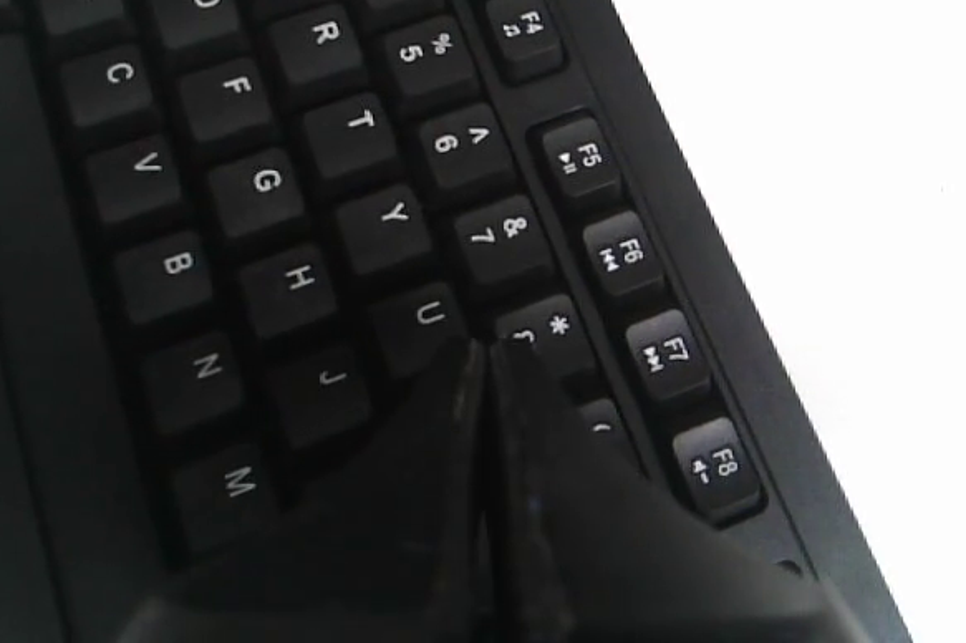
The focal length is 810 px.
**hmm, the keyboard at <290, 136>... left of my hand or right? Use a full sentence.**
To grasp the keyboard at <290, 136>, the jaws have to slide left.

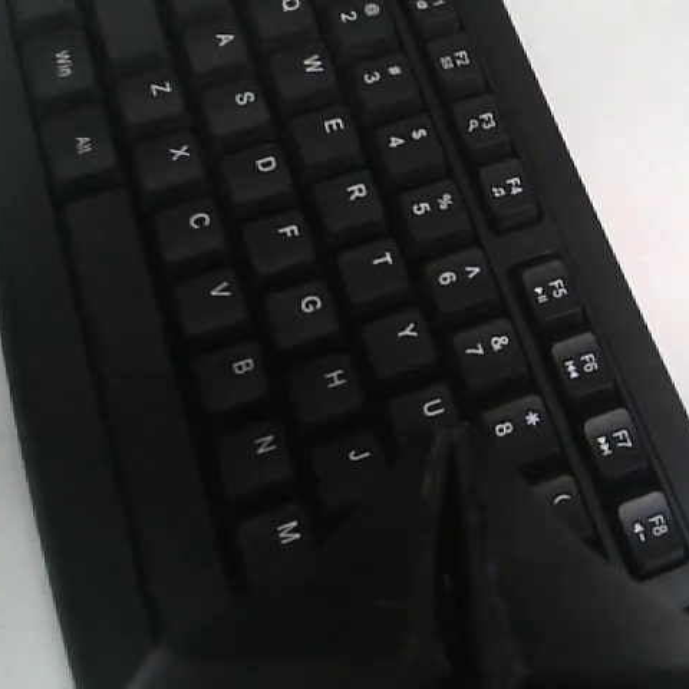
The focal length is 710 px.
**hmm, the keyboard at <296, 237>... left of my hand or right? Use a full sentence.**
To grasp the keyboard at <296, 237>, the jaws have to slide left.

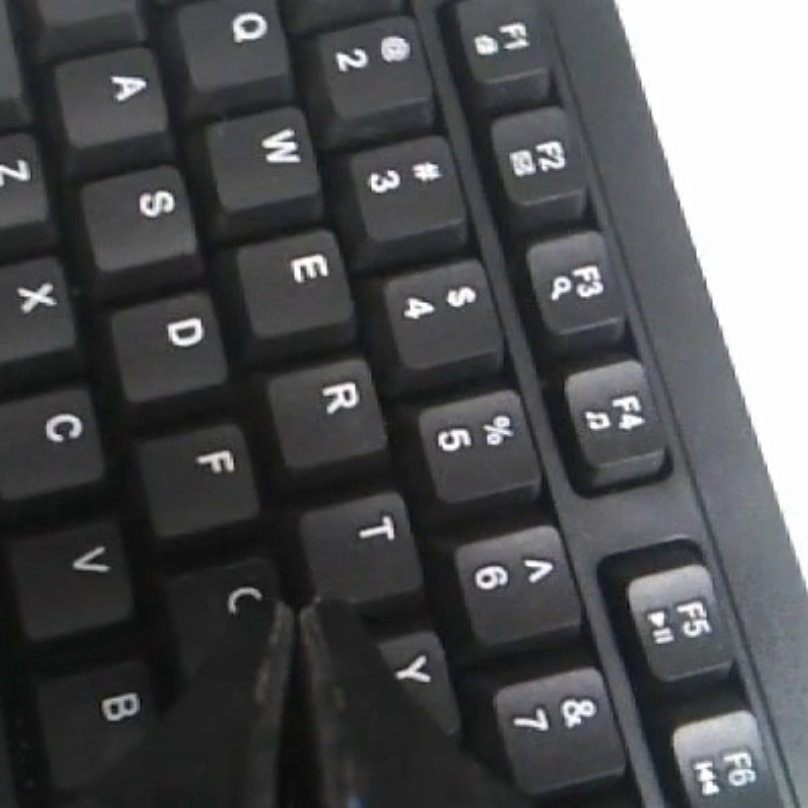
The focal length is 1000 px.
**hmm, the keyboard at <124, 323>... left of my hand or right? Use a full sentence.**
To grasp the keyboard at <124, 323>, the jaws have to slide left.

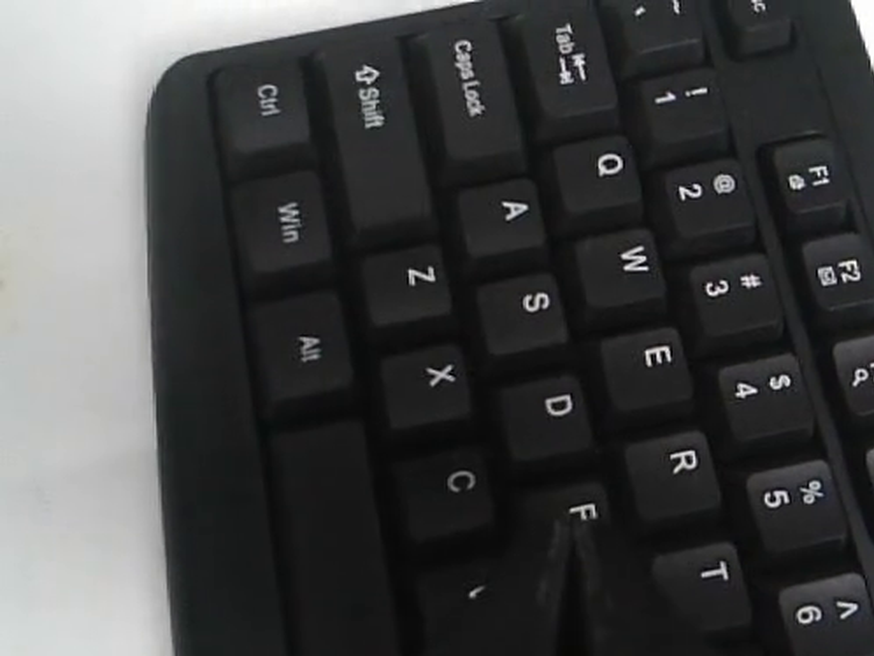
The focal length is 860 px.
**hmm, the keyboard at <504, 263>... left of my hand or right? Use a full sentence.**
To grasp the keyboard at <504, 263>, the jaws have to slide left.

